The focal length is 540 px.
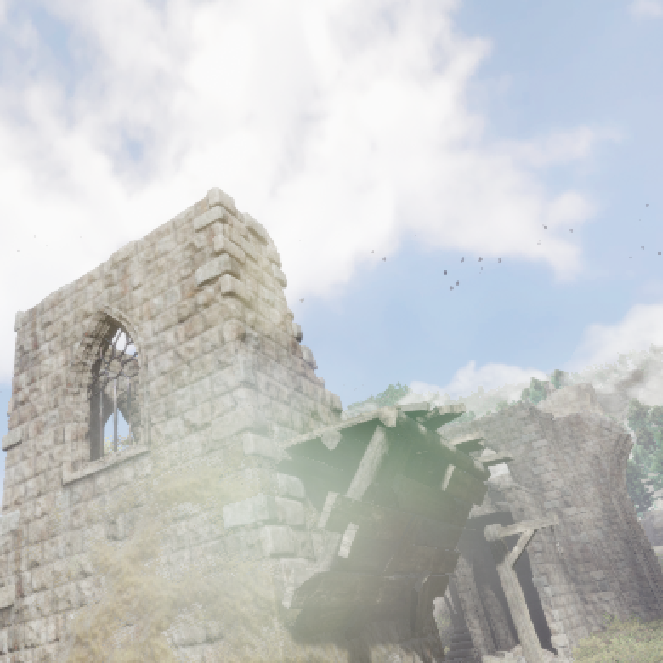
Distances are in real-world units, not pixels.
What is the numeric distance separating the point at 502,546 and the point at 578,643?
1403 centimetres

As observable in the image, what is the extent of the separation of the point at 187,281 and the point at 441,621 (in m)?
53.1

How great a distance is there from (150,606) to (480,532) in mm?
23968

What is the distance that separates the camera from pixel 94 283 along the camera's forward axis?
10958 mm

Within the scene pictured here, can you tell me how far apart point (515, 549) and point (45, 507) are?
976 centimetres

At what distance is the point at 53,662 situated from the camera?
7.91m

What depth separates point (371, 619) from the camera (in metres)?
8.72

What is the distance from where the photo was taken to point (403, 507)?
8376mm

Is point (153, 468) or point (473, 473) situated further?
point (473, 473)

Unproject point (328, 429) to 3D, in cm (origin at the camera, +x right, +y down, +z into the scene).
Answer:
(-9, 144, 797)

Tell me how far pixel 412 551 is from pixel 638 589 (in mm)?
21341

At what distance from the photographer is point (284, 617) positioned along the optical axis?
673 cm

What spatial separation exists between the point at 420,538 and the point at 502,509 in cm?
1611

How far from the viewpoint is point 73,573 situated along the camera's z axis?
329 inches

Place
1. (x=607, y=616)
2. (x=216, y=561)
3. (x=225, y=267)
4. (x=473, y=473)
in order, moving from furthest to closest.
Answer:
(x=607, y=616), (x=473, y=473), (x=225, y=267), (x=216, y=561)

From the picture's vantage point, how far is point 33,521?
30.4 feet

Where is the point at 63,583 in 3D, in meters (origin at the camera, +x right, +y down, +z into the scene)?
(-4.44, 4.18, 8.39)

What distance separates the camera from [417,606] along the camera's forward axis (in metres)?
9.62

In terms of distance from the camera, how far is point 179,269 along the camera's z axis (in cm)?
981

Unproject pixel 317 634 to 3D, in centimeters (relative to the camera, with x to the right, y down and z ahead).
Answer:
(-23, 409, 723)

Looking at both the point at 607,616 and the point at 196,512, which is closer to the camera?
the point at 196,512

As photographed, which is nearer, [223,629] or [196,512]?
[223,629]

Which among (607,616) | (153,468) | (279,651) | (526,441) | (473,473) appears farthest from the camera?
(526,441)
